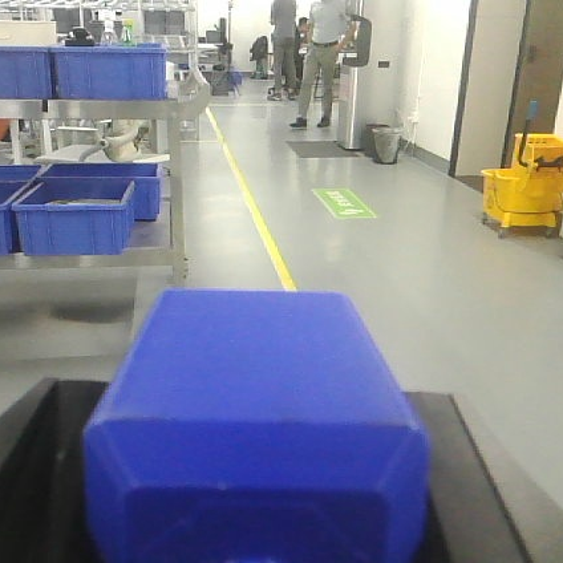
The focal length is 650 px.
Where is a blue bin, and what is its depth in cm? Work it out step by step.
Location: (88, 72)
Edges: (56, 71), (165, 71)
Apparent size = 165 − 56 = 109 px
True size ≈ 33.1 cm
Distance from the camera = focal length × true size / apparent size = 650 × 33.1 / 109 = 197.4 cm
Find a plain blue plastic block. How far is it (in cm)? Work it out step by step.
Location: (256, 448)
Edges: (85, 460), (427, 467)
Apparent size = √((427 − 85)² + (467 − 460)²) = 342 px
True size ≈ 4.1 cm
Distance from the camera = focal length × true size / apparent size = 650 × 4.1 / 342 = 7.8 cm
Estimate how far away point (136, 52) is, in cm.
195.1
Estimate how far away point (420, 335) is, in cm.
246.6
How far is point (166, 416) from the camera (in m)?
0.079
